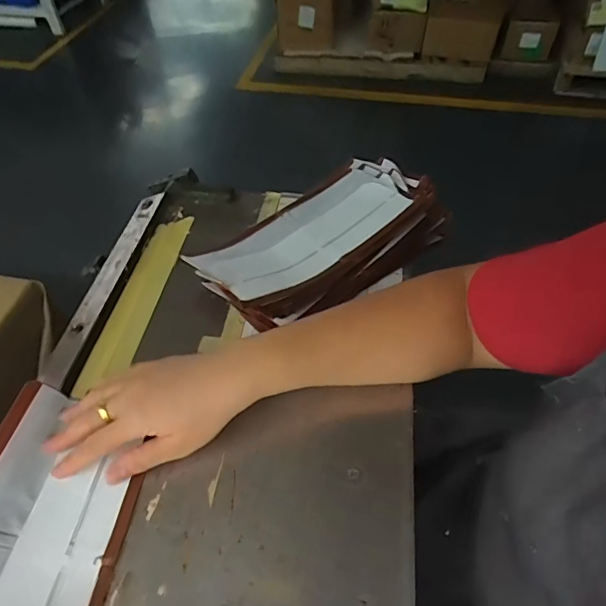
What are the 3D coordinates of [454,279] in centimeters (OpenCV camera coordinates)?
(12.3, -1.9, 37.3)

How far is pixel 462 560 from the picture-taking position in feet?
1.284

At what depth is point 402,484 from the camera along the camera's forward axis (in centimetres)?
33.4

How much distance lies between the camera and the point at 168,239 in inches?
19.91

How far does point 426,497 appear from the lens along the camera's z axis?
47.8 centimetres

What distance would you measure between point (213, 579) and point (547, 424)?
0.765ft

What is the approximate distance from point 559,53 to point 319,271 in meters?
1.891

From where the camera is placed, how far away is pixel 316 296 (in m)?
0.413

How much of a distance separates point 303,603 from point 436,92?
2.179m

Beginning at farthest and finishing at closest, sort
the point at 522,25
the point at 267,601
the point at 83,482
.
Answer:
the point at 522,25, the point at 83,482, the point at 267,601

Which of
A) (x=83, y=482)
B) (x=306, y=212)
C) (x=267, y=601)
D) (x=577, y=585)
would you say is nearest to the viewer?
(x=577, y=585)

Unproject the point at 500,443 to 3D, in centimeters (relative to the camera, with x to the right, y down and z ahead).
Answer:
(21.2, 15.1, 49.6)

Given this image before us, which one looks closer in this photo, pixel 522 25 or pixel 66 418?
pixel 66 418

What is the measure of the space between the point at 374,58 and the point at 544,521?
239.5 centimetres

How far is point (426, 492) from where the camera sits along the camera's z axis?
0.482 metres

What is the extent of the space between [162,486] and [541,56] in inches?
78.26

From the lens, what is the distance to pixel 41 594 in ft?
0.962

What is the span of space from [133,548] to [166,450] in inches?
2.55

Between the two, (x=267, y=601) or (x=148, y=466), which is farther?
(x=148, y=466)

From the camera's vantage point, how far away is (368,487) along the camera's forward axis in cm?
33.4

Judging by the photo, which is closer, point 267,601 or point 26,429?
point 267,601

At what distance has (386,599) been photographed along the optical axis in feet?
0.948

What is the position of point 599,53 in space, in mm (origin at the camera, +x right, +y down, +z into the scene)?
(1014, -851, 1579)
